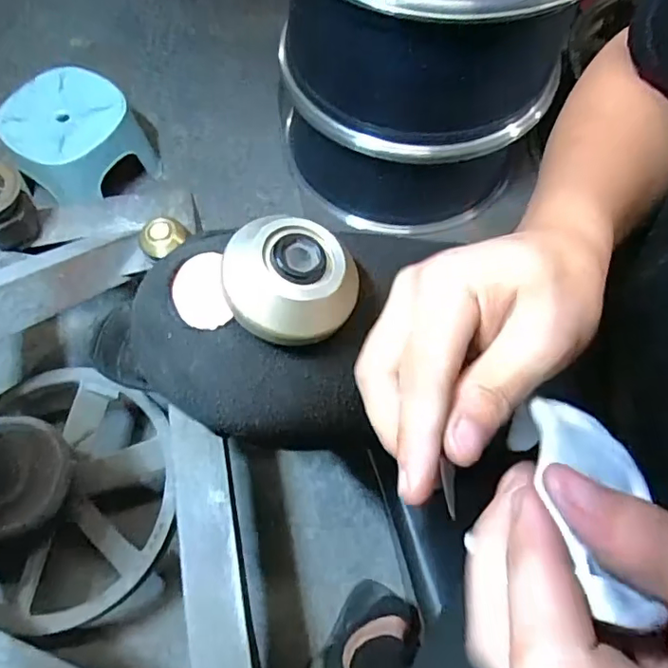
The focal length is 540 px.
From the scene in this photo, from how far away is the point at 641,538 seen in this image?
158 millimetres

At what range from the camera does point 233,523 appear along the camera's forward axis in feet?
1.98

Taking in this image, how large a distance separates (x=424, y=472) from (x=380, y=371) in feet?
0.14

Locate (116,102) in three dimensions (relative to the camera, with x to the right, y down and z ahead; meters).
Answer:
(-0.399, -0.426, 0.918)

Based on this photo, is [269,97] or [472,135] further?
[269,97]

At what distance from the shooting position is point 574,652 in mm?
137

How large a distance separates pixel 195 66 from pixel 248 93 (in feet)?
0.48

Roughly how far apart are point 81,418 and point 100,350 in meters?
0.18

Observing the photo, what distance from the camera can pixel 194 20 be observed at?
1211 millimetres

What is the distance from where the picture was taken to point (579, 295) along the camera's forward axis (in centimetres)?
22.6

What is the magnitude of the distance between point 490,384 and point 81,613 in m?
0.64

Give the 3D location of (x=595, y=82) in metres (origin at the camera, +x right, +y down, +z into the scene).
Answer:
(0.170, -0.167, 0.354)

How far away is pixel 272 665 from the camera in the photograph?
792 mm

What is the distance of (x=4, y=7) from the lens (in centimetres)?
114.4

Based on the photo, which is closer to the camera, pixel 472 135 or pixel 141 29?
pixel 472 135

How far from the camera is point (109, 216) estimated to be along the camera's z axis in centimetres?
73.5

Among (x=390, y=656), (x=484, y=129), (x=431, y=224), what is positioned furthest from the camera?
(x=431, y=224)

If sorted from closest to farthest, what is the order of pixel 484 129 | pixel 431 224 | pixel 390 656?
pixel 390 656, pixel 484 129, pixel 431 224

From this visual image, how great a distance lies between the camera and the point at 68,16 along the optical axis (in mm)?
1173

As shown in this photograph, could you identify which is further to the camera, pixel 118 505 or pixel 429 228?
pixel 429 228

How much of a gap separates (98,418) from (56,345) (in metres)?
0.26

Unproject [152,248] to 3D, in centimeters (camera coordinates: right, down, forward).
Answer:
(-23.8, -11.3, 67.7)

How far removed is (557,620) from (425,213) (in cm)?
99.3
